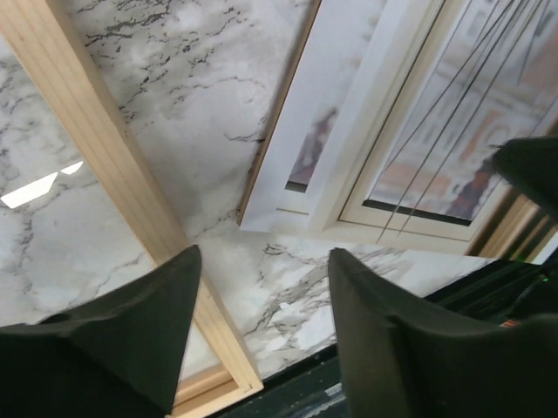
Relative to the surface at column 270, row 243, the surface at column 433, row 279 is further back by 3.1 inches.
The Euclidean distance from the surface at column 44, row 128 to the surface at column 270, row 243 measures 4.7 inches.
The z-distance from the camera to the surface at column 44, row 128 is 5.0 inches.
